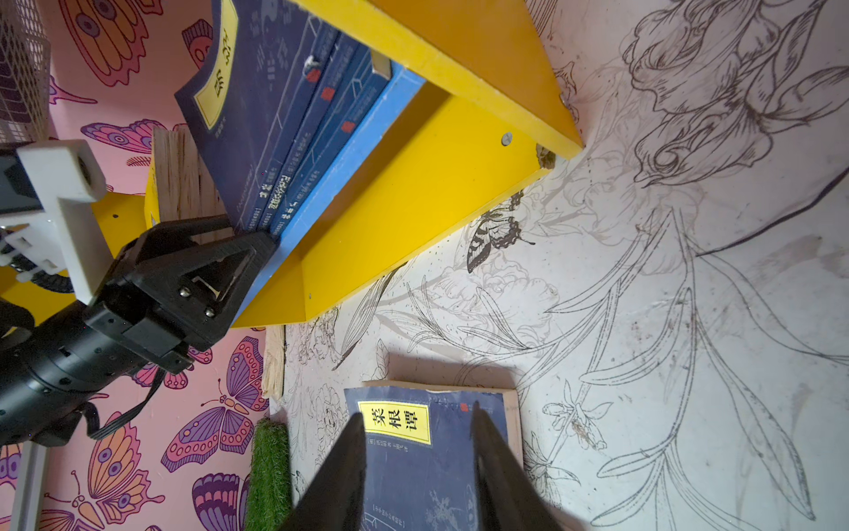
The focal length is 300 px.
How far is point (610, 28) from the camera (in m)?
0.189
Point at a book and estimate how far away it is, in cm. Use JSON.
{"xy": [364, 87], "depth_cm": 12.5}
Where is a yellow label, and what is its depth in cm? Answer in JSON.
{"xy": [399, 419], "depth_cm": 28.8}
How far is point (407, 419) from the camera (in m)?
0.280
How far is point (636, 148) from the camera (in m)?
0.176
